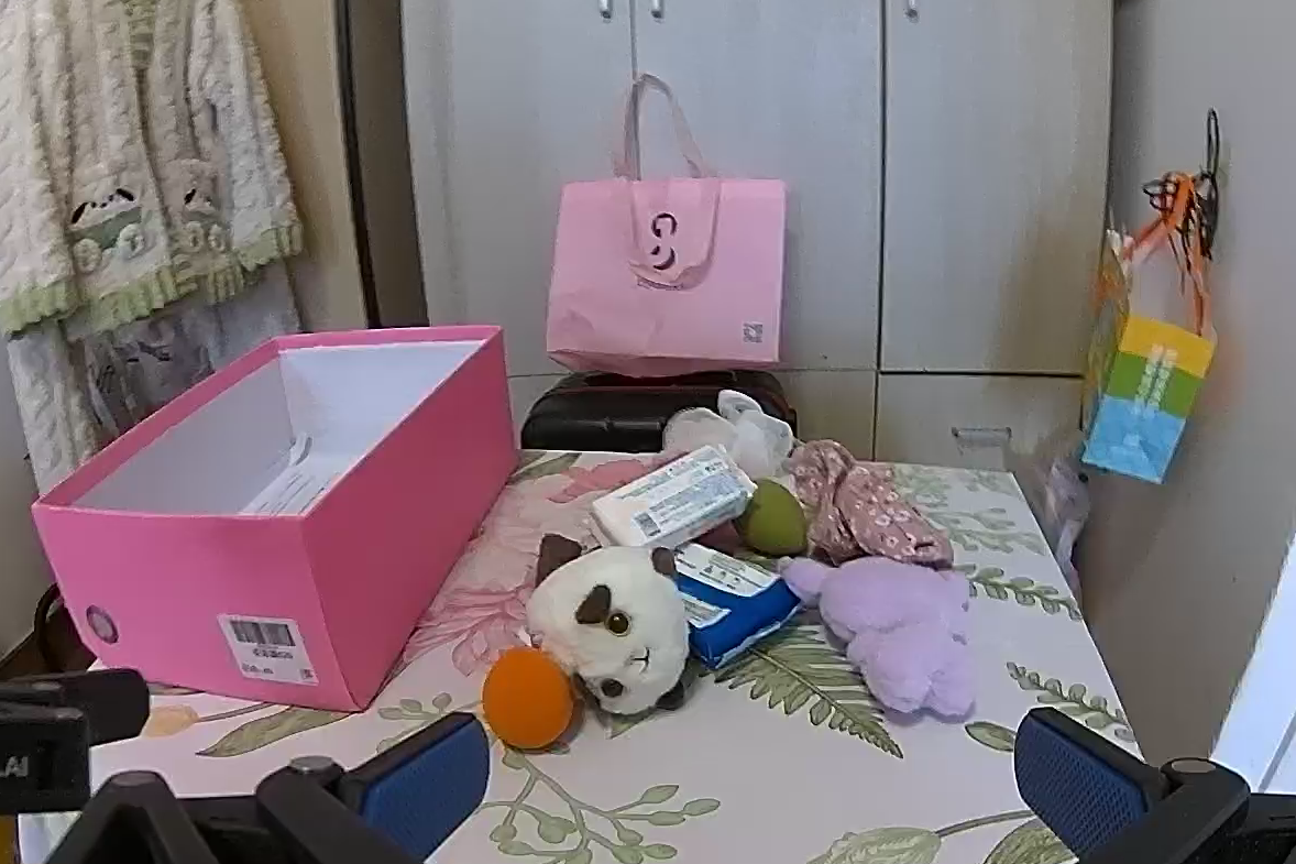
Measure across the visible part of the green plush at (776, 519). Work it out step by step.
Physical size ≈ 4.1 cm
Opposite edges: (747, 504), (809, 537)
Apparent size = sqrt((809 - 747)^2 + (537 - 504)^2) = 70 px
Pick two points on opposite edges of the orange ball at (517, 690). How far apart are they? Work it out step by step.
Physical size ≈ 4.3 cm
Opposite edges: (492, 666), (563, 736)
Apparent size = sqrt((563 - 492)^2 + (736 - 666)^2) = 100 px
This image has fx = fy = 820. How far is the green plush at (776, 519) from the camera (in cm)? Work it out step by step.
Depth = focal length * physical size / apparent size = 820 * 4.1 / 70 = 48.0 cm
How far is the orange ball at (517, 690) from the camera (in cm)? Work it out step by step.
Depth = focal length * physical size / apparent size = 820 * 4.3 / 100 = 35.3 cm
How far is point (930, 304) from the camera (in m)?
1.182
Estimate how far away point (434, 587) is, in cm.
44.8
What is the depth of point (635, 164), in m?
1.083
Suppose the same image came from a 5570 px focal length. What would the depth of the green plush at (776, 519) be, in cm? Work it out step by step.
Depth = focal length * physical size / apparent size = 5570 * 4.1 / 70 = 326.2 cm
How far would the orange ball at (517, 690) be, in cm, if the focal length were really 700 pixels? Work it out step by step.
Depth = focal length * physical size / apparent size = 700 * 4.3 / 100 = 30.1 cm
